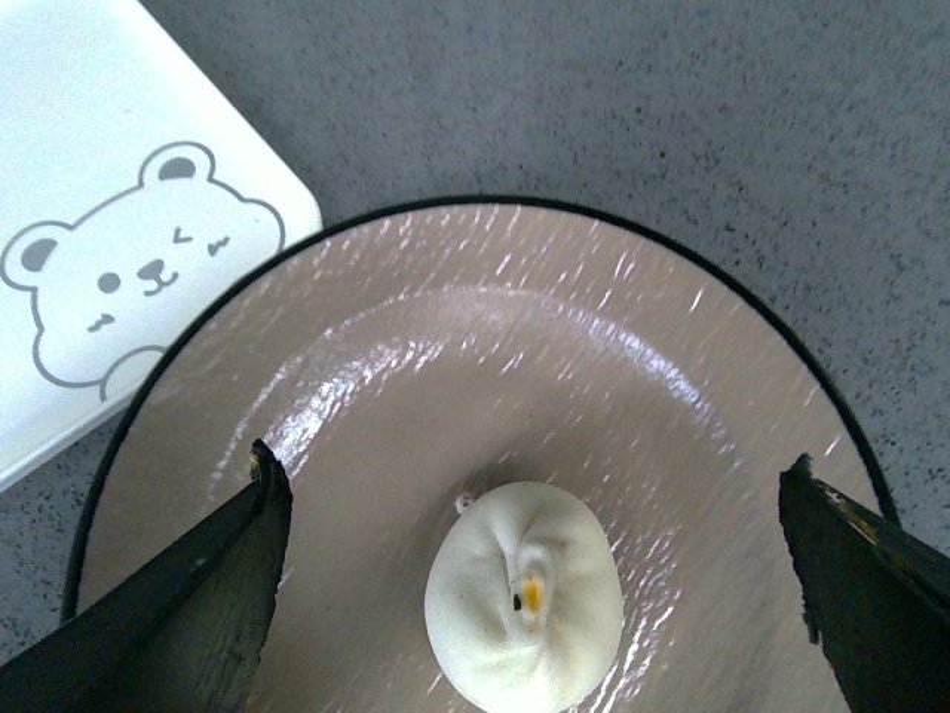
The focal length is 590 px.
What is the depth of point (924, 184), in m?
0.239
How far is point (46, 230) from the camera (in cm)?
24.1
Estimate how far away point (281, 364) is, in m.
0.178
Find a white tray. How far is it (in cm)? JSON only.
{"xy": [146, 196], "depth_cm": 24.6}
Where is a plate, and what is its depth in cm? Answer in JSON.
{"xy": [437, 352], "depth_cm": 19.0}
